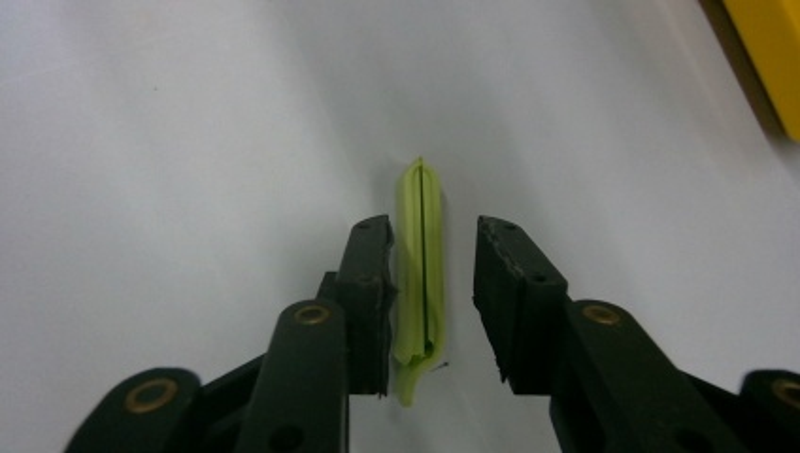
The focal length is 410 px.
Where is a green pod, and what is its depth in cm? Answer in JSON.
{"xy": [421, 274], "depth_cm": 10.8}
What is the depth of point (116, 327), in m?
0.108
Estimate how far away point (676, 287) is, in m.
0.141
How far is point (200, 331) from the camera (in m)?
0.112
